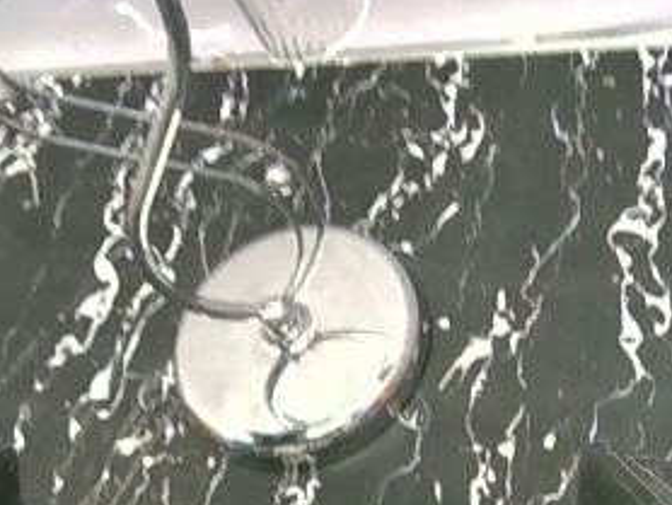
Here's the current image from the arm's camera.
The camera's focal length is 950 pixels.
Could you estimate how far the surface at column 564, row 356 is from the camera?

Roughly 19 inches

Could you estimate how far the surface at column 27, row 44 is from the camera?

Roughly 30 inches

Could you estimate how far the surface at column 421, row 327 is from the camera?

Roughly 20 inches

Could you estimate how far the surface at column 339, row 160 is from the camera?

Roughly 24 inches

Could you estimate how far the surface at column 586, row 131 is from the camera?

Roughly 22 inches

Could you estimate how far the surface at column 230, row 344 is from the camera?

Roughly 21 inches

